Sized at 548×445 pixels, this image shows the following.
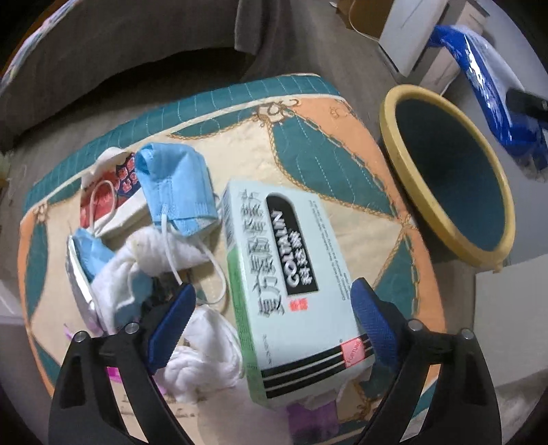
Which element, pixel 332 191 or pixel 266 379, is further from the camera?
pixel 332 191

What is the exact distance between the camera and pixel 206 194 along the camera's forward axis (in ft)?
0.49

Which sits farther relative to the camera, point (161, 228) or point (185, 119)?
point (185, 119)

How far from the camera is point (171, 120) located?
0.18m

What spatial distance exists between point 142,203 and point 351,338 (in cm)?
17.6

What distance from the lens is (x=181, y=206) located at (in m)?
0.13

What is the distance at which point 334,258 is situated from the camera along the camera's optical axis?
0.12 meters

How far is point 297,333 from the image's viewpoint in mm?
92

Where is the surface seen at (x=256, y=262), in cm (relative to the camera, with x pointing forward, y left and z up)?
(10.3, 0.9, -1.8)

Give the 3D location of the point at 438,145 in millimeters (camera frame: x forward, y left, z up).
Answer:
(265, -286, 141)

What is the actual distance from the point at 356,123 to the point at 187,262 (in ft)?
0.68

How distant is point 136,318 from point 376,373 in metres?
0.19

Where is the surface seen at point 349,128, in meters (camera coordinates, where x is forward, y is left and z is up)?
(0.190, -0.077, 0.100)

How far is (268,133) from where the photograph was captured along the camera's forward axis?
18.2 centimetres

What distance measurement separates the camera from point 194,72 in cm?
53.7

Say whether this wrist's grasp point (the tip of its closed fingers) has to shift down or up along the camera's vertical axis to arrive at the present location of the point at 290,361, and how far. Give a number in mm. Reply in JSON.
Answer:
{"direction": "down", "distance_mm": 28}

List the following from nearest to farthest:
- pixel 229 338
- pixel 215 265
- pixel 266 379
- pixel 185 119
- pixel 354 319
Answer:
pixel 266 379 < pixel 354 319 < pixel 229 338 < pixel 215 265 < pixel 185 119

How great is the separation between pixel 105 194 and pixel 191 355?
0.15 metres

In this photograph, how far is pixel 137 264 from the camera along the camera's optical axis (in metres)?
0.11

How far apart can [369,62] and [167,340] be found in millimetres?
1062

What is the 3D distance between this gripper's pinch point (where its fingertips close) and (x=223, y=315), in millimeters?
49

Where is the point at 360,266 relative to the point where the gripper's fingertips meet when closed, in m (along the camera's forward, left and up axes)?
(0.021, -0.067, 0.003)

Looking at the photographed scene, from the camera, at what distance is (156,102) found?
49.4 centimetres

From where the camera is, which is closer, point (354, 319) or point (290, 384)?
point (290, 384)

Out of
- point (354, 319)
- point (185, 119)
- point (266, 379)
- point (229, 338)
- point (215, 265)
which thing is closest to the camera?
point (266, 379)

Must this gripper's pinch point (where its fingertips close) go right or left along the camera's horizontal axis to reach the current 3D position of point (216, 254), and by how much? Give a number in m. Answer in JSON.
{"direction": "left", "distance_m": 0.044}

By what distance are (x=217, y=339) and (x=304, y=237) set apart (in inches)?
3.63
